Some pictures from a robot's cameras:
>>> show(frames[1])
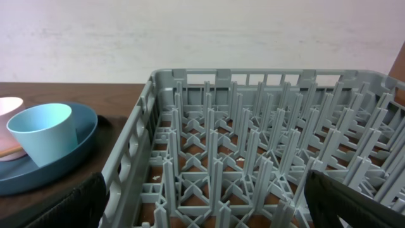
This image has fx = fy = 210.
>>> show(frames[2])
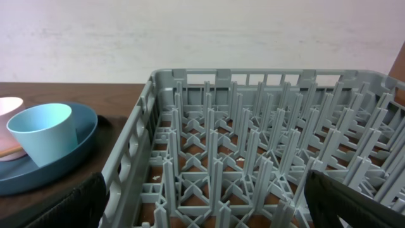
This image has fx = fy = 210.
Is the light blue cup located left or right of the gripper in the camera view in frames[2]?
Left.
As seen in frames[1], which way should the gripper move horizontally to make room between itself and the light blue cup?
Right.
